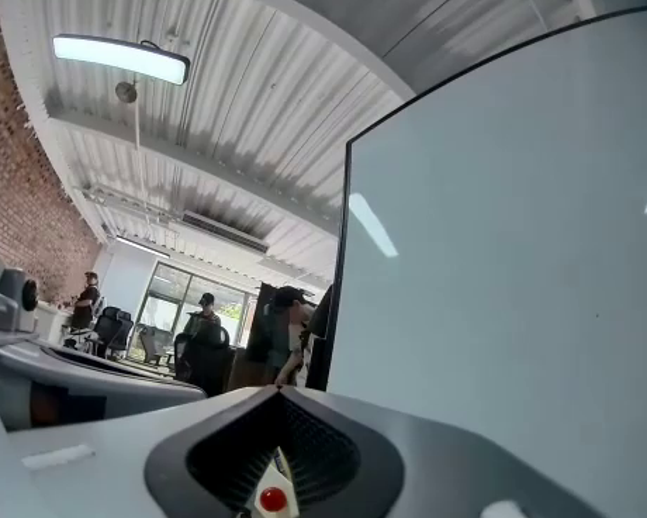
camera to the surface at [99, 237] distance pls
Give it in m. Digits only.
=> 2.896
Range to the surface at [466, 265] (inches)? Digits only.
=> 10.1
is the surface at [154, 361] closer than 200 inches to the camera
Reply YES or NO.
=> YES.
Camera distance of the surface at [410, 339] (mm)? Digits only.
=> 268
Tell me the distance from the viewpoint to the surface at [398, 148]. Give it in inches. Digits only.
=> 17.5
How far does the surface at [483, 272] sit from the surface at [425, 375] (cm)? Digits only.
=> 14.3
